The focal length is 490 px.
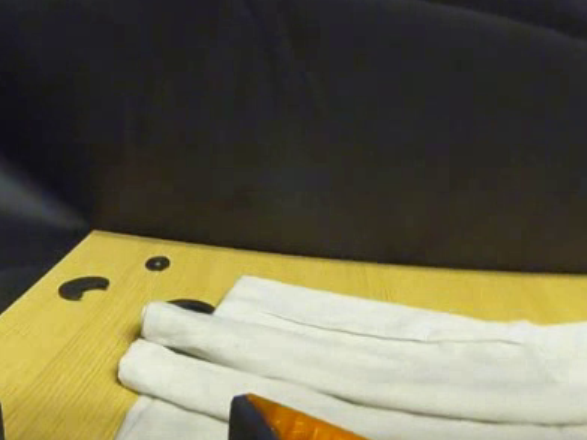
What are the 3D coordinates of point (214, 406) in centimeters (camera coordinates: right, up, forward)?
(-3.7, -12.1, 25.5)

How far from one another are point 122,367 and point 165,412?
0.150 ft

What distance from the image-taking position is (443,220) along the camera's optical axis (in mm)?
424

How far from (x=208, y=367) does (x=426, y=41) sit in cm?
28.1

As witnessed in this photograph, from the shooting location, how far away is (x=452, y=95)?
13.32 inches

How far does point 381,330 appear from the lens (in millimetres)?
358

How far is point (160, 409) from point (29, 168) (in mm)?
286

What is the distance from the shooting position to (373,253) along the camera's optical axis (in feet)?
1.51

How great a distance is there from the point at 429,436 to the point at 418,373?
6.0 centimetres

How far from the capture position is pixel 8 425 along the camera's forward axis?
213mm

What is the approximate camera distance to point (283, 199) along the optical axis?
0.42 meters

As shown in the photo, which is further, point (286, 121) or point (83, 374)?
point (286, 121)

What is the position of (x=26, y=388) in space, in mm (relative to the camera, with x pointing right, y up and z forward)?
(-155, -124, 247)

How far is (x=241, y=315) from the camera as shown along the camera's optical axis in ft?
1.15

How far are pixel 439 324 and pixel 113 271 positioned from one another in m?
0.28

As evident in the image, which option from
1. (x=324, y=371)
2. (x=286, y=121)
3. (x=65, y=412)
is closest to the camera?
(x=65, y=412)

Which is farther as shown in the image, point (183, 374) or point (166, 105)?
point (166, 105)

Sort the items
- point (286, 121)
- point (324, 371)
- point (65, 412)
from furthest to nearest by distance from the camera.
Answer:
point (286, 121), point (324, 371), point (65, 412)

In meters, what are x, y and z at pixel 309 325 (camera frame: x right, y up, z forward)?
(0.016, -0.089, 0.357)

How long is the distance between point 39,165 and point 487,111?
392 millimetres

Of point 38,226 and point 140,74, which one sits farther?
point 38,226

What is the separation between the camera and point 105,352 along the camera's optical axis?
30.0 cm

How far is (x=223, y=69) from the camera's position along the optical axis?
32.9cm
